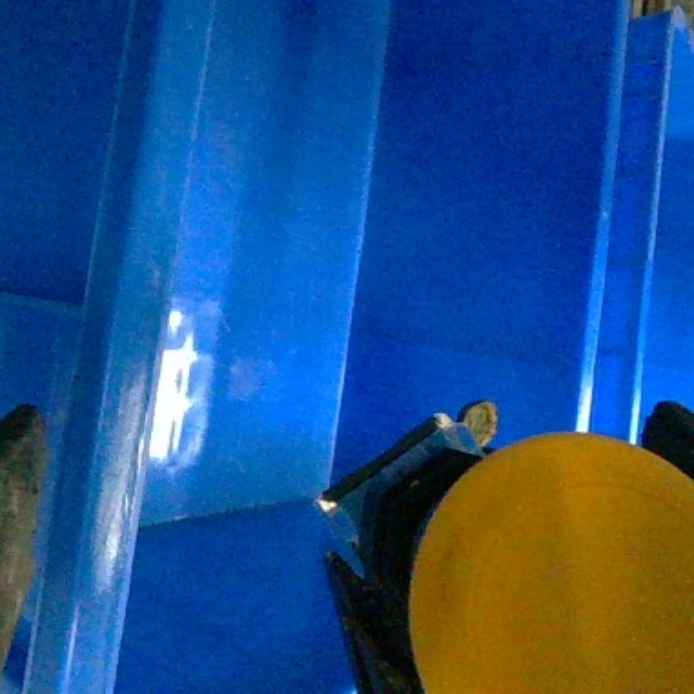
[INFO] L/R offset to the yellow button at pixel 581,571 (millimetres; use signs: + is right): 25
